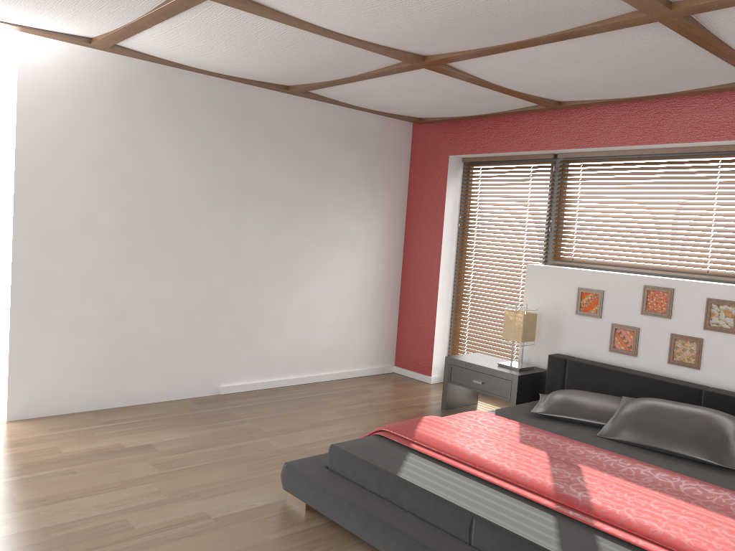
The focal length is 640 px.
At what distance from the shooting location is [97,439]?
12.6 feet

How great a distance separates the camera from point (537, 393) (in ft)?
15.5

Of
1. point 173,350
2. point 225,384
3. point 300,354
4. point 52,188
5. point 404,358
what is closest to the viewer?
point 52,188

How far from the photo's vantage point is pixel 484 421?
11.9 feet

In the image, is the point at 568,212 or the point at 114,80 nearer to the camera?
the point at 114,80

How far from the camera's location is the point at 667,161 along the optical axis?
178 inches

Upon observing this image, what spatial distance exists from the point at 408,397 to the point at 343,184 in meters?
1.94

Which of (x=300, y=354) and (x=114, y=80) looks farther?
(x=300, y=354)

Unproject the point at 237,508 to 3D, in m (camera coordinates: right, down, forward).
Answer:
(-0.63, 1.12, 3.07)

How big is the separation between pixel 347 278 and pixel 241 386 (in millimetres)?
1358

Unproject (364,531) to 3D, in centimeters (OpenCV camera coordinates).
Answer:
(-1, 109, 271)

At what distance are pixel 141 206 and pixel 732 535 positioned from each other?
3.91 m

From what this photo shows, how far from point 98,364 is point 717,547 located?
149 inches

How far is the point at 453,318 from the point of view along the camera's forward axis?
5.92 m

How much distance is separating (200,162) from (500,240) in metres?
2.59

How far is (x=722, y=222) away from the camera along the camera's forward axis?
4.25 m

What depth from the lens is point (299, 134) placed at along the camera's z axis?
17.3ft

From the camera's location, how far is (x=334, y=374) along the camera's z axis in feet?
18.9

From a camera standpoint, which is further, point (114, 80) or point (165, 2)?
point (114, 80)

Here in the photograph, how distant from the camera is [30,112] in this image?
13.0 ft

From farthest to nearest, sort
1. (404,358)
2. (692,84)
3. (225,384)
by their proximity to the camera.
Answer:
(404,358)
(225,384)
(692,84)

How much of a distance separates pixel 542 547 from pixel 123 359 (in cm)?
328

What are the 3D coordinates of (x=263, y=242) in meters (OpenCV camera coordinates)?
(-0.84, -0.26, 5.16)
